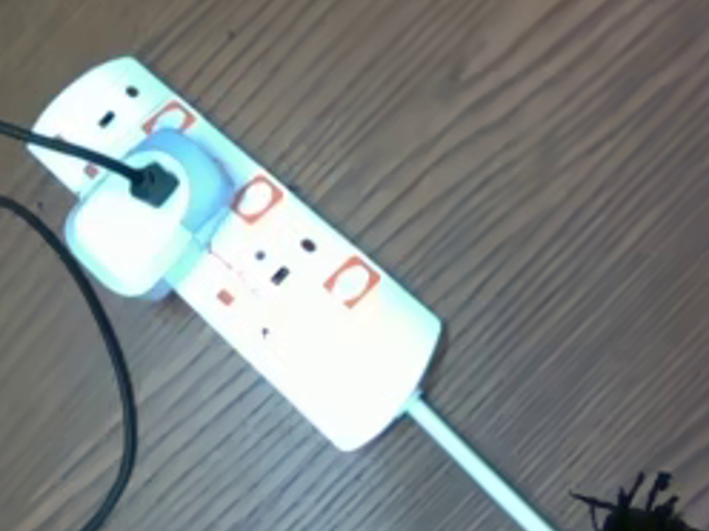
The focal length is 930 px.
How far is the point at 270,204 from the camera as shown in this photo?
0.400 meters

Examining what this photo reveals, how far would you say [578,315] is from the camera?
15.90 inches

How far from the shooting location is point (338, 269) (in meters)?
0.392

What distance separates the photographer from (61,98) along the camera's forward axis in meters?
0.412

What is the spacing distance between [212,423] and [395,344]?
9.1 centimetres

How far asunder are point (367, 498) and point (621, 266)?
0.456 ft

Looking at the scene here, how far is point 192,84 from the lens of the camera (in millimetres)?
436

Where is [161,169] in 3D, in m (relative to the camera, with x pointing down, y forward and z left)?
(-0.038, 0.361, 0.076)

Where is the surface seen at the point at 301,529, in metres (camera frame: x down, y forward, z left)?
(0.111, 0.401, 0.024)

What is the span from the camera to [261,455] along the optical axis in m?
0.406

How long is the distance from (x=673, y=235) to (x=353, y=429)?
149mm

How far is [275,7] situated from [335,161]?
8.2 cm

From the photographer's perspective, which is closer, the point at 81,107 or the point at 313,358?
the point at 313,358

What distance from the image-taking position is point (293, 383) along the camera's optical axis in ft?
1.262

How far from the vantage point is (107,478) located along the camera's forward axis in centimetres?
41.0

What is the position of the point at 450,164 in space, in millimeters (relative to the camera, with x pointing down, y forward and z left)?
(-44, 418, -39)

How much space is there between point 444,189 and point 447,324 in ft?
0.189

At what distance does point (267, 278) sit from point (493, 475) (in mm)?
119

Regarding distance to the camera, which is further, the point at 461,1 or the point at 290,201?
the point at 461,1

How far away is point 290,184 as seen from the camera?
0.424m

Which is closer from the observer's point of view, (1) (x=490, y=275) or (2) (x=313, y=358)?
(2) (x=313, y=358)
